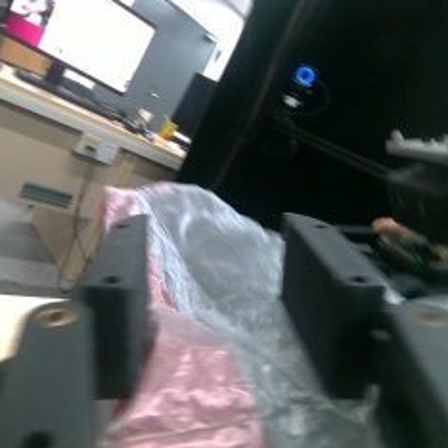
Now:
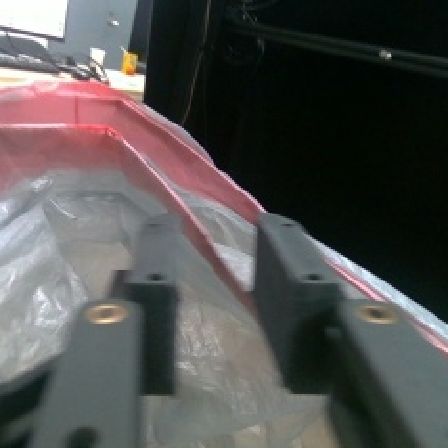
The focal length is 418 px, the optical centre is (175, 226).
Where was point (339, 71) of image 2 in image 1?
[356, 183]
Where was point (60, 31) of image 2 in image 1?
[124, 87]
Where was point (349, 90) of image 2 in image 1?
[361, 200]
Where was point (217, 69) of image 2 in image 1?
[251, 154]
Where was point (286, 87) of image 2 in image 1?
[308, 184]
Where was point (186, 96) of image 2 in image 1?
[220, 169]
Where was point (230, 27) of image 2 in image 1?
[271, 124]
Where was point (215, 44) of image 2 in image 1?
[255, 134]
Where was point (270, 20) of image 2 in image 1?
[306, 127]
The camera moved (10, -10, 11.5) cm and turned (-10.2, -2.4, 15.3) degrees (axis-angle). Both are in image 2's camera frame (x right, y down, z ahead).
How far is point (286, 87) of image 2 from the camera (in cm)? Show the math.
Match in image 1: (308, 184)
Lens distortion: small
Corrected for the turn = (308, 184) rotated by (10.2, 2.4, -15.3) degrees = (306, 68)
Disparity in x = 306 − 286 = 20 px
Pixels from centre = 306 − 175 = 131 px
Depth = (focal length × move right − pixels from centre × move ahead) / disparity = (418 × 10 − 131 × 11.5) / 20 = (4180 − 1506.5) / 20 = 2673.5 / 20 = 133.7 cm
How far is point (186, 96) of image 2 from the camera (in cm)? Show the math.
Match in image 1: (220, 169)
Lens distortion: small
Corrected for the turn = (220, 169) rotated by (10.2, 2.4, -15.3) degrees = (212, 78)
Disparity in x = 212 − 186 = 26 px
Pixels from centre = 212 − 175 = 37 px
Depth = (focal length × move right − pixels from centre × move ahead) / disparity = (418 × 10 − 37 × 11.5) / 26 = (4180 − 425.5) / 26 = 3754.5 / 26 = 144.4 cm
